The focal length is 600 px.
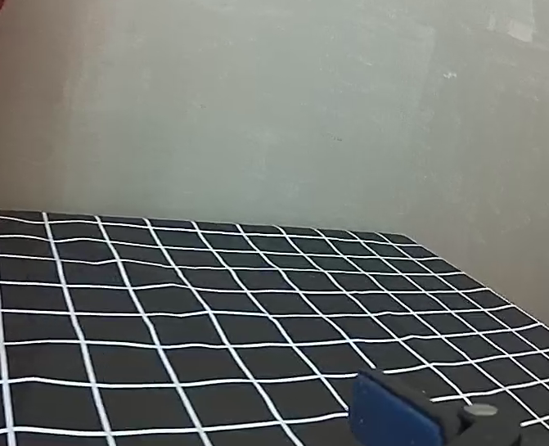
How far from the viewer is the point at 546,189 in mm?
850

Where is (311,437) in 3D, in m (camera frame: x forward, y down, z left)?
(0.299, 0.109, -0.022)

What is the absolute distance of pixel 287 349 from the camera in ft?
1.259

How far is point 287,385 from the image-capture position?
34.2 cm

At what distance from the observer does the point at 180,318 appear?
38.6 cm

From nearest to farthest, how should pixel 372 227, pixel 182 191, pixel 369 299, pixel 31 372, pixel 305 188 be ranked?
pixel 31 372 → pixel 369 299 → pixel 182 191 → pixel 305 188 → pixel 372 227

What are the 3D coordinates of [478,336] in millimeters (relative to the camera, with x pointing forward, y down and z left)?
(476, 91, -170)

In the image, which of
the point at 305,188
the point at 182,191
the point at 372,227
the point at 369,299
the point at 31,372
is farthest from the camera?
the point at 372,227

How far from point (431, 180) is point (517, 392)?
0.374 metres

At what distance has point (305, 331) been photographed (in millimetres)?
414

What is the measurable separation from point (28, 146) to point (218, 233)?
190mm

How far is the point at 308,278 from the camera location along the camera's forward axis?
0.509 m

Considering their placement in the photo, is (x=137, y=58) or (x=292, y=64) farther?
(x=292, y=64)

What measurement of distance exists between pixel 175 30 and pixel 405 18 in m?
0.266

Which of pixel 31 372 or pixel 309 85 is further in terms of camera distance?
pixel 309 85

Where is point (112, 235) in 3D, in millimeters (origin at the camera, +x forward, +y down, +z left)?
(491, 10, 133)

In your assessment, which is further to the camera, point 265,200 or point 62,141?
point 265,200

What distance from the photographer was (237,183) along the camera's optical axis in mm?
606

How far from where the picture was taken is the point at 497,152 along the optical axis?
2.531ft

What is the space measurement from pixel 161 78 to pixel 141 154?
0.073 m

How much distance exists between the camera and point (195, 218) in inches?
23.45

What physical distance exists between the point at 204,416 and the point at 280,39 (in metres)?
0.399

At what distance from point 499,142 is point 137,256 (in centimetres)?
52.6
